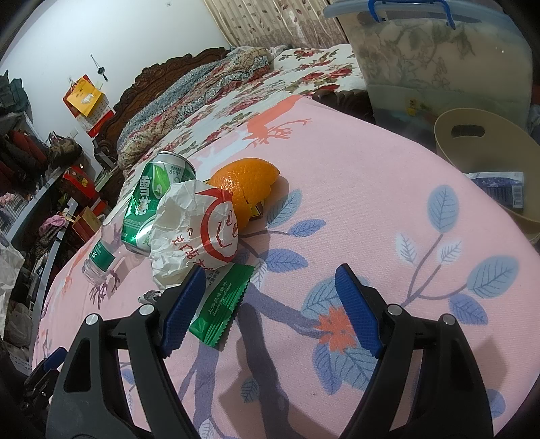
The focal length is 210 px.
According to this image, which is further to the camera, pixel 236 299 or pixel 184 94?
pixel 184 94

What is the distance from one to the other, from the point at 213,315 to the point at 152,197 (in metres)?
0.129

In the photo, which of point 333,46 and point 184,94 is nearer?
point 333,46

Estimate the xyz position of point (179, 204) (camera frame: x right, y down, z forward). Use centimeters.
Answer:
(-5.8, -0.8, 12.6)

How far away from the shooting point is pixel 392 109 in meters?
0.390

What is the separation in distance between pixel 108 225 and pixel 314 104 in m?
0.366

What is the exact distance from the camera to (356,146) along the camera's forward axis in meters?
0.193

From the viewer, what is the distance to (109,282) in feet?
0.734

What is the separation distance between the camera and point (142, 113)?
58.89 inches

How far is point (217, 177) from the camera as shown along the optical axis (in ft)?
0.590

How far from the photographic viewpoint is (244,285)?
5.46 inches

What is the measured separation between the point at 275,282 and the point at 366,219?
7.8cm

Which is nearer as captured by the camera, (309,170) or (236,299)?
(236,299)

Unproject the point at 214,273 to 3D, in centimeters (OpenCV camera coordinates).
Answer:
(-4.0, 4.1, 14.4)

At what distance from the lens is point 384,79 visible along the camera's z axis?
1.119ft

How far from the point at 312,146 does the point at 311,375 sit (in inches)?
8.73

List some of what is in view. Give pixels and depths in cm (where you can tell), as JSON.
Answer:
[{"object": "green sachet", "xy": [221, 309], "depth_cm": 12.7}, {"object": "beige bin", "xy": [486, 152]}, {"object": "crumpled white paper wrapper", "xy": [196, 233], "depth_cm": 12.4}]

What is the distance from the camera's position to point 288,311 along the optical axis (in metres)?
0.118
